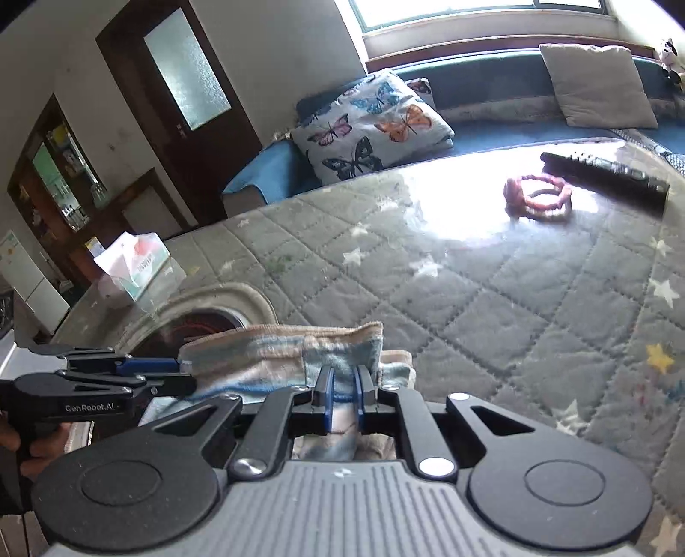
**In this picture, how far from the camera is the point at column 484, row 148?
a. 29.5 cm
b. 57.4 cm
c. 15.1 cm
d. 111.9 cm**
d. 111.9 cm

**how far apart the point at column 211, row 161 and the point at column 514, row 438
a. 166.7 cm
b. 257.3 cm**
b. 257.3 cm

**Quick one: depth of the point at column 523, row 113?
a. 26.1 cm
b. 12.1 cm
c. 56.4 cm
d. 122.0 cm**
d. 122.0 cm

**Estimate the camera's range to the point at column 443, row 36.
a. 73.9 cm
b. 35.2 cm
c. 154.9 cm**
c. 154.9 cm

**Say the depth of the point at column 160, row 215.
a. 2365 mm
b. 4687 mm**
a. 2365 mm

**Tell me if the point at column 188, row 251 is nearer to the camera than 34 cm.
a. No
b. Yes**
a. No

